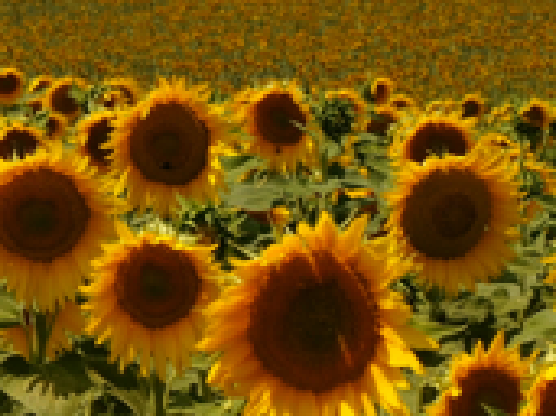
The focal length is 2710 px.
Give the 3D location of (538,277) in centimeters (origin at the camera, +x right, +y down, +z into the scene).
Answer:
(68, 18, 729)

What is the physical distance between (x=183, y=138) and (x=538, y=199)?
1852mm

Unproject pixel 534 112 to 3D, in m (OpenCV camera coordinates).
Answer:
(1.11, -0.42, 12.15)

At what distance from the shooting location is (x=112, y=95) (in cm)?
1009

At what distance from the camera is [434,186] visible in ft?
20.5

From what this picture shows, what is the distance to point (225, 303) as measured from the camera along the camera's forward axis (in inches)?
160

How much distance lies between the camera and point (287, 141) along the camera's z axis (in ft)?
26.7

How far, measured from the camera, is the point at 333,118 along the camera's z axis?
8964mm

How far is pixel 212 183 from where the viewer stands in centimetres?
666

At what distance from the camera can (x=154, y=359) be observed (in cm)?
451

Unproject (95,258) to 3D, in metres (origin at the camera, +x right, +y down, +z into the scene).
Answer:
(-0.32, 0.09, 4.76)

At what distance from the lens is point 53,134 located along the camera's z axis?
9.56 metres

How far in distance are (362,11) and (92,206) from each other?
1498 inches

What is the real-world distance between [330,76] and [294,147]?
84.2 ft

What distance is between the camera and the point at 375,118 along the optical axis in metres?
12.6
